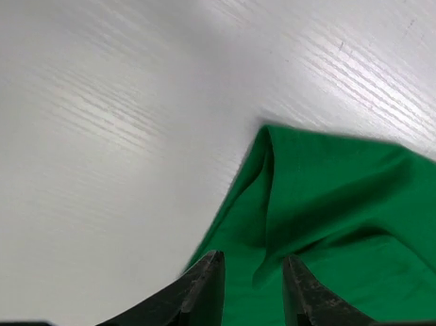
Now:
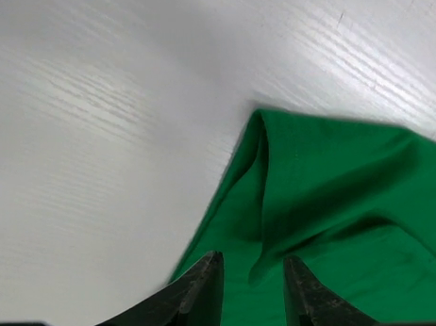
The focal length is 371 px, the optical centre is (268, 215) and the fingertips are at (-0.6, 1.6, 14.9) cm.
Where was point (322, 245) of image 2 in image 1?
[321, 250]
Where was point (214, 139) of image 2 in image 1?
[224, 151]
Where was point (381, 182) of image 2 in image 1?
[377, 194]
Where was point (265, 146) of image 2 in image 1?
[271, 158]
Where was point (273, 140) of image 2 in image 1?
[278, 153]
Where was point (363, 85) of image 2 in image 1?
[362, 105]
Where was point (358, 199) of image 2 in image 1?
[355, 209]
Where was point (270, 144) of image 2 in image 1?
[275, 157]
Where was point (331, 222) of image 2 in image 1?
[330, 230]
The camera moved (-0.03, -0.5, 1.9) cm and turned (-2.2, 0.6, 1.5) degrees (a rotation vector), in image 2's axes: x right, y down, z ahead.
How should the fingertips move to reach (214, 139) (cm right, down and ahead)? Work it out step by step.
In image 1: (224, 151)
Lens distortion: small
Corrected for the turn = (224, 151) rotated by (2.2, -0.6, -1.5) degrees = (218, 137)
Parallax in x = 218 − 214 = 4 px, too small to triangulate
Depth ≈ 21.0 cm
Right of the camera = (x − centre x) × depth ÷ focal length = (214 − 268) × 21.0 ÷ 371 = -3.1 cm
Down from the camera = (y − centre y) × depth ÷ focal length = (139 − 215) × 21.0 ÷ 371 = -4.3 cm
Offset = (right, down, depth) − fingertips = (-3.1, -4.3, 21.0) − (-0.6, 1.6, 14.9) = (-2.5, -5.9, 6.1) cm
Is that point where the fingertips would close? no
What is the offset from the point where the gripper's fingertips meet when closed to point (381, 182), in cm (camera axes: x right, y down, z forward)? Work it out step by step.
In image 1: (377, 194)
Lens distortion: small
Corrected for the turn = (377, 194) rotated by (2.2, -0.6, -1.5) degrees = (372, 177)
Parallax in x = 372 − 381 = -9 px, too small to triangulate
Depth ≈ 24.3 cm
Right of the camera = (x − centre x) × depth ÷ focal length = (381 − 268) × 24.3 ÷ 371 = 7.4 cm
Down from the camera = (y − centre y) × depth ÷ focal length = (182 − 215) × 24.3 ÷ 371 = -2.2 cm
Offset = (right, down, depth) − fingertips = (7.4, -2.2, 24.3) − (-0.6, 1.6, 14.9) = (8.0, -3.8, 9.4) cm
Is that point where the fingertips would close? no
